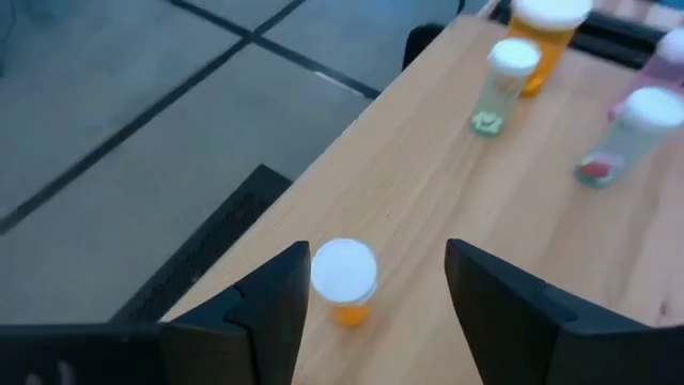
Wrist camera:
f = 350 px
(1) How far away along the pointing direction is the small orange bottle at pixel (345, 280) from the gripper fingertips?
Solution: 19 millimetres
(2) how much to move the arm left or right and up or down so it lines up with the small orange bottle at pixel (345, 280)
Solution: left by 10 millimetres; down by 21 millimetres
